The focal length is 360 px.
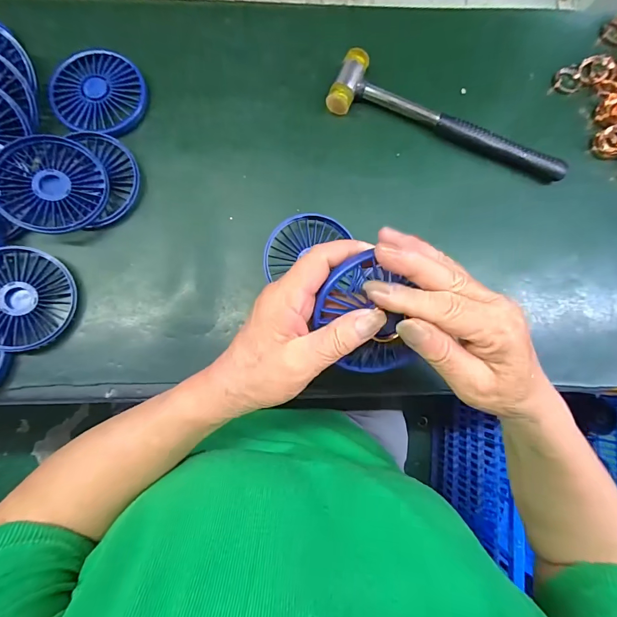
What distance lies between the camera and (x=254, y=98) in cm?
36.7

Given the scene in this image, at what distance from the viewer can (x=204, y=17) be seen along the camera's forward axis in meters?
0.379

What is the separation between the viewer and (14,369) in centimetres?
31.9

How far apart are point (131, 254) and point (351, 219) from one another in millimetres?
213

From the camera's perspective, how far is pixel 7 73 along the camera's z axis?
32.4 centimetres

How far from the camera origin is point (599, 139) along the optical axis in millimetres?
365

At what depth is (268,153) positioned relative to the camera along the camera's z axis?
0.359 meters

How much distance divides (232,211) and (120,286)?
123 millimetres

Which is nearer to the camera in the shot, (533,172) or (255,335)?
(255,335)

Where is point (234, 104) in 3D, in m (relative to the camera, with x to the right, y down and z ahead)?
(-0.074, -0.206, 0.365)

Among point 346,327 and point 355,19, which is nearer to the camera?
point 346,327

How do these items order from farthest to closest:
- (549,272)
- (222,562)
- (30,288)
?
(549,272)
(30,288)
(222,562)

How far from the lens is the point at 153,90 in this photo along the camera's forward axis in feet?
1.193

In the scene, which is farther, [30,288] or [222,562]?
[30,288]

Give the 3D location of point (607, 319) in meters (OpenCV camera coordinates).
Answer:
(0.287, 0.011, 0.349)

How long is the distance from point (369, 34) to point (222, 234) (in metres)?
0.267

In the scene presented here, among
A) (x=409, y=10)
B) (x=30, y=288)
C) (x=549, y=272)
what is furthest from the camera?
(x=409, y=10)

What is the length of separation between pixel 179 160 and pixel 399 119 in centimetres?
22.1

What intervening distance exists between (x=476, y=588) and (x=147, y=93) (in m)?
0.479

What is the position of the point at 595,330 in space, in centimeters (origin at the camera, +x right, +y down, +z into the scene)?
(27.5, 2.1, 34.8)

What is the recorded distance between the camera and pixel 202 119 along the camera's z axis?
0.357 m

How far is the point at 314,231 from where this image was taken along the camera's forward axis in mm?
338

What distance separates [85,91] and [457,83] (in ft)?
1.212
